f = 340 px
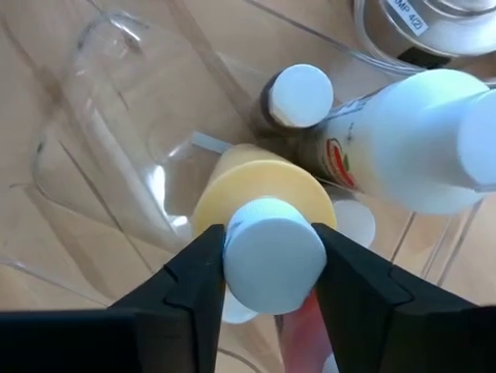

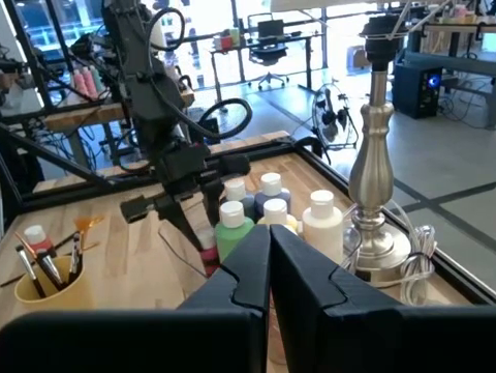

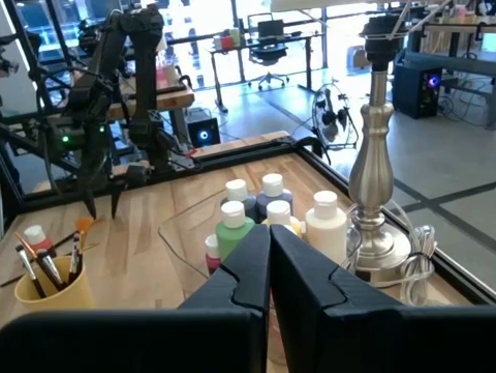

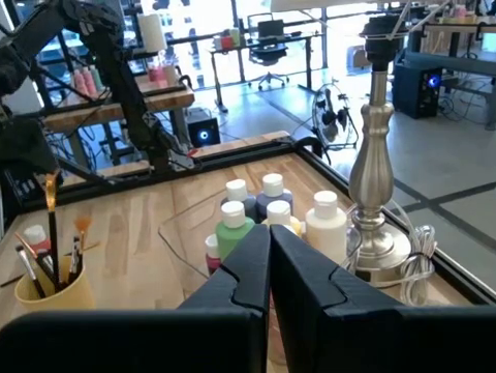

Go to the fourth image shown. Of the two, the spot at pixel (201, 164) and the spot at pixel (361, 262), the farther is the spot at pixel (201, 164).
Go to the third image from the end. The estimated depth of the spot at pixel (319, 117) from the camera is 2.615 m.
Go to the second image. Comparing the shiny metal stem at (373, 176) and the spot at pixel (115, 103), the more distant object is the spot at pixel (115, 103).
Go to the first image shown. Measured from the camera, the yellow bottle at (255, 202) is 0.109 m away.
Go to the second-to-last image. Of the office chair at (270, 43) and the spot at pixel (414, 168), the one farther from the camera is the office chair at (270, 43).
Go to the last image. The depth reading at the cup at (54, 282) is 0.436 m.
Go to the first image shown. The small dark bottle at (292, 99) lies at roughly 0.157 m from the camera.
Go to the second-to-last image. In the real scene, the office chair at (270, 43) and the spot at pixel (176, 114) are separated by 2.466 m, point to point.
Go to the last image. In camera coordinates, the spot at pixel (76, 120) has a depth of 1.621 m.
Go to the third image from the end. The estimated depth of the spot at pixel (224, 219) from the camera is 0.397 m.
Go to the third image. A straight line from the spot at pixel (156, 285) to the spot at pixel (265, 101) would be 3.813 m long.
